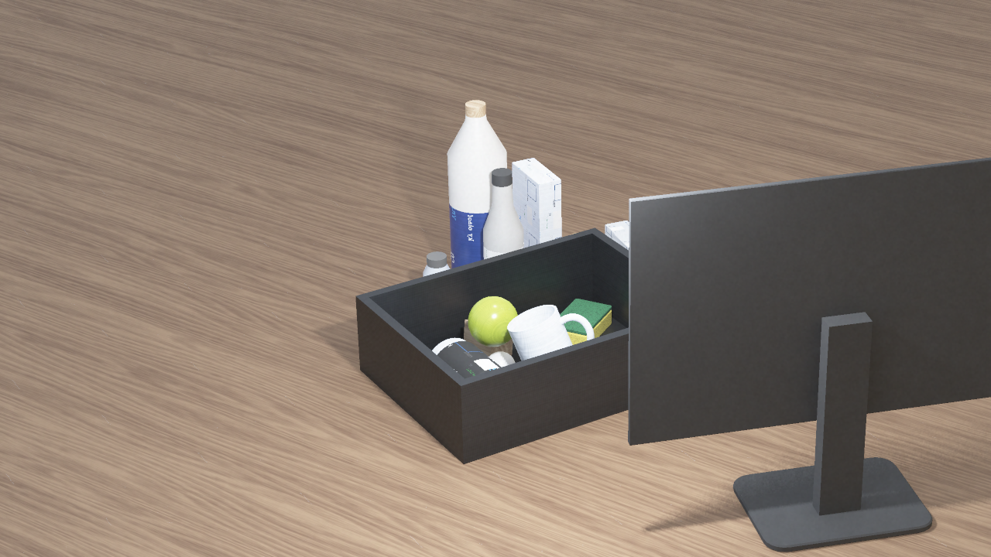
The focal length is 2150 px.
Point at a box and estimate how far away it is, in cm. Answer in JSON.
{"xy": [536, 201], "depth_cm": 324.8}
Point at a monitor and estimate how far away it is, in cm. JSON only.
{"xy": [812, 329], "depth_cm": 260.5}
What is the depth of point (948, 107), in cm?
388.0
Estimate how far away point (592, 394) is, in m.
2.916
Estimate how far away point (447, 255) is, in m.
3.397
